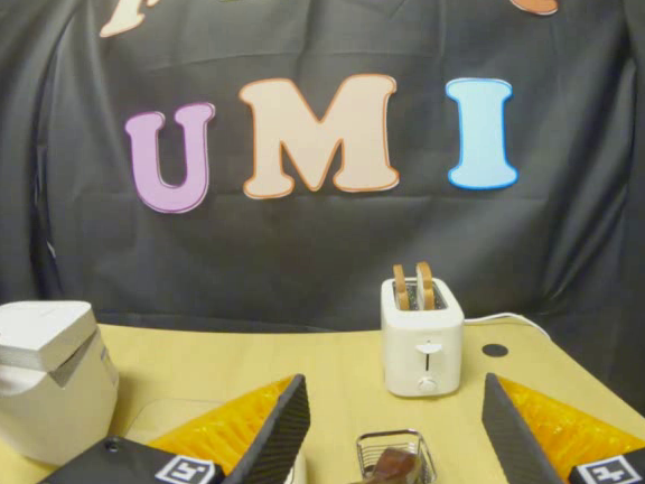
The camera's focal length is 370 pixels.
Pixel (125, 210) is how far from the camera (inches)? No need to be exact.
35 in.
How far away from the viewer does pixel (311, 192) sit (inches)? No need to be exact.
33 in.
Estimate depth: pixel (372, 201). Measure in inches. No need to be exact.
32 in.
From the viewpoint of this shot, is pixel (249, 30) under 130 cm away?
Yes.
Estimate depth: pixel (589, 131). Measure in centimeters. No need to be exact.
69 cm.
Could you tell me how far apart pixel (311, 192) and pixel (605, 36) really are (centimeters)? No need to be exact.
99 cm.
